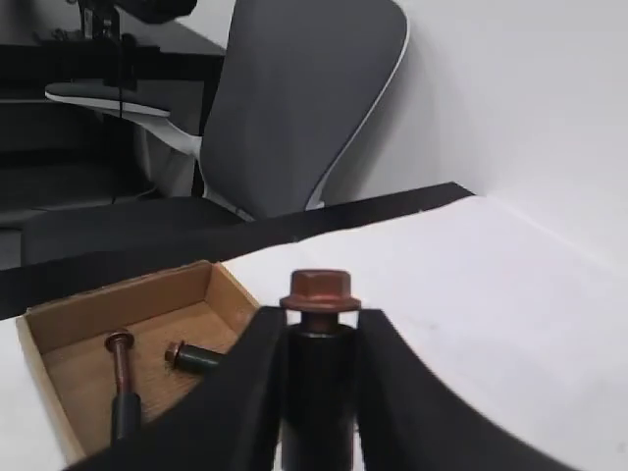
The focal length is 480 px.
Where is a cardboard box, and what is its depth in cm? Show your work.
Position in the image: (43, 330)
Edge pixels: (43, 389), (256, 302)
Apparent size = √((256 - 43)² + (389 - 302)²) = 230 px
True size ≈ 15.4 cm
Distance = focal length · true size / apparent size = 480 · 15.4 / 230 = 32.1 cm
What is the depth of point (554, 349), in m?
0.475
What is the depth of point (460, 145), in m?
0.805
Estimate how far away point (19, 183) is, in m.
1.812
